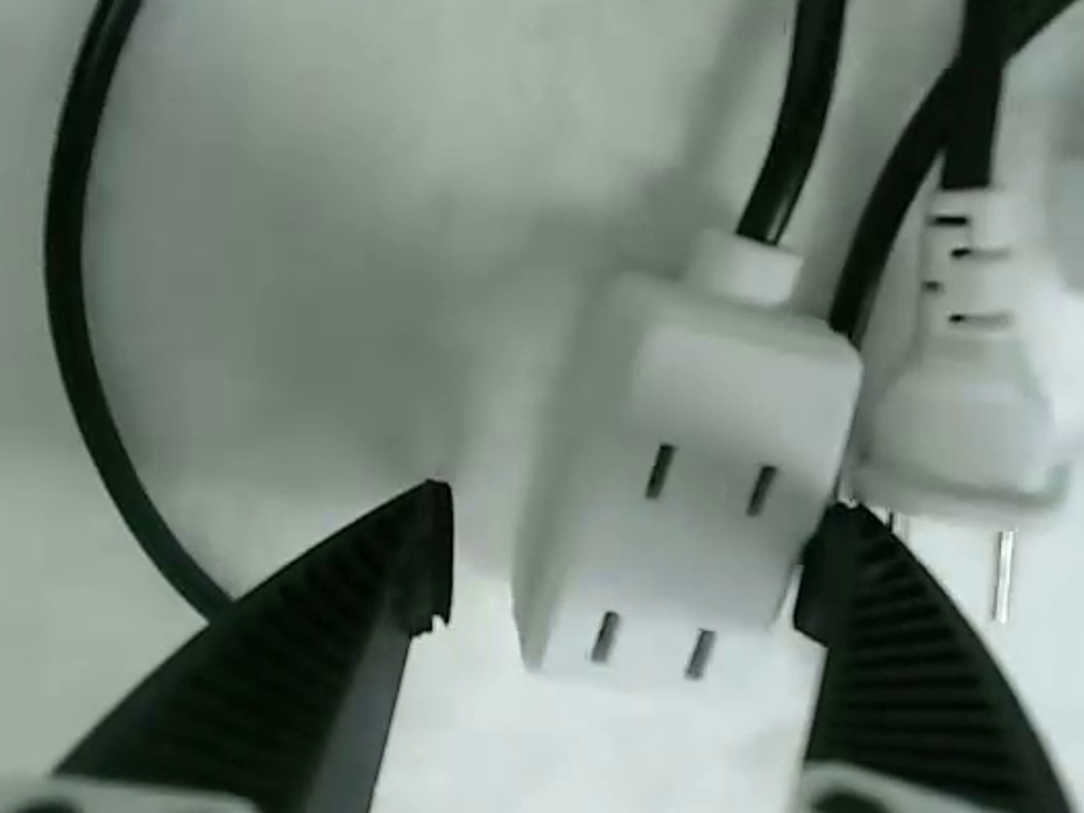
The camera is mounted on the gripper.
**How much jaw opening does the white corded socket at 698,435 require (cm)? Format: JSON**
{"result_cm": 3.8}

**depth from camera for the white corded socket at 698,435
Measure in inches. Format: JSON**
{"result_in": 4.6}

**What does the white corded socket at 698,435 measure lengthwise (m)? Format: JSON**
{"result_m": 0.062}

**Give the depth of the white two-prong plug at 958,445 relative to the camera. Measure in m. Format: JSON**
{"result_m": 0.126}

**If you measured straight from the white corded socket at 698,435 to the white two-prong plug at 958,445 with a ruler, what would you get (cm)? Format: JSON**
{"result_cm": 3.8}

